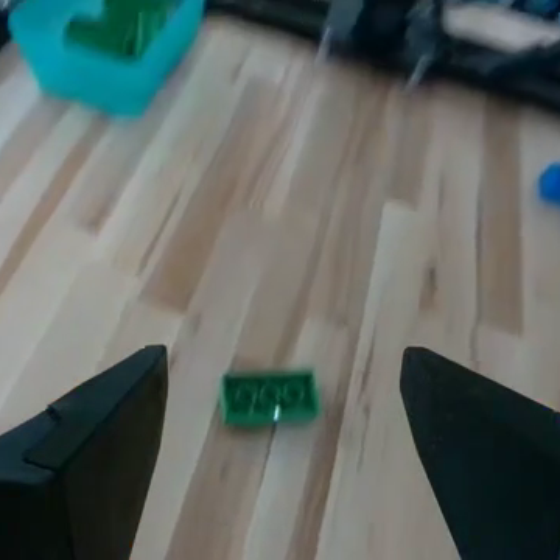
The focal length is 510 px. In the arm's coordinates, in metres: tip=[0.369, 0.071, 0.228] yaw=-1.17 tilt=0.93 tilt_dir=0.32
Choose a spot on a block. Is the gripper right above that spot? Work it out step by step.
Block: pixel (266, 397)
Going straight down, the gripper lands at: (222, 525)
Gap right in the image ≈ 0.026 m
Gap up in the image ≈ 0.078 m
Image right, in the arm's axes = (cos(yaw), sin(yaw)) = (cos(-1.17), sin(-1.17)) = (0.390, -0.921)
Image up, in the arm's axes = (-sin(yaw), cos(yaw)) = (0.921, 0.390)
Move = gap right × image right + gap up × image up = 0.026 × (0.390, -0.921) + 0.078 × (0.921, 0.390) = (0.082, 0.006) m
Target = tip + move = (0.369, 0.071) + (0.082, 0.006) = (0.451, 0.077) m
Length of the move = √(0.082² + 0.006²) = 0.082 m
Lined up (within 0.02 m)? 0.082 ≥ 0.02, so no
